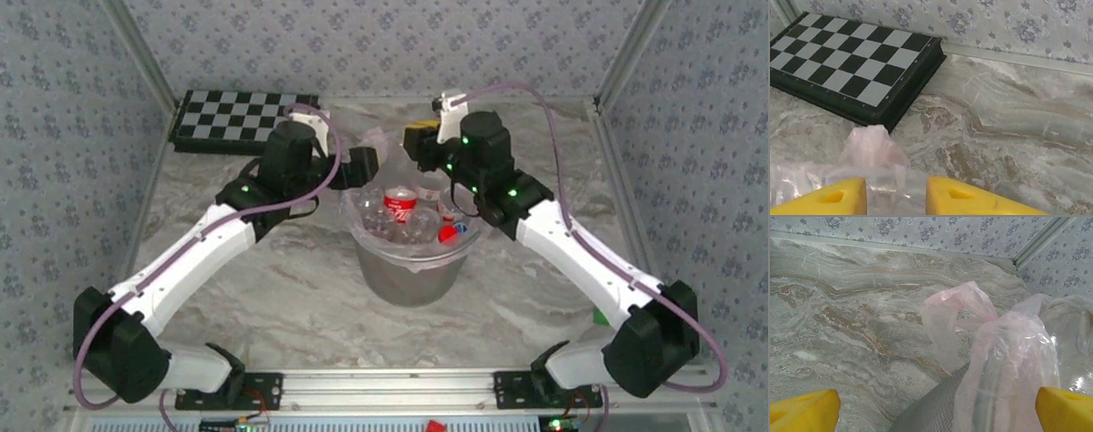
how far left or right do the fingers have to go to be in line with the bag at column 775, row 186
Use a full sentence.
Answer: The lateral shift required before the jaws line up with the bag at column 775, row 186 is 5.4 cm to the left.
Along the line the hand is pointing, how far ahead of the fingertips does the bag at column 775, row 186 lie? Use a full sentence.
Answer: In the gripper's forward direction, the gap from the tips to the bag at column 775, row 186 measures 4.9 cm.
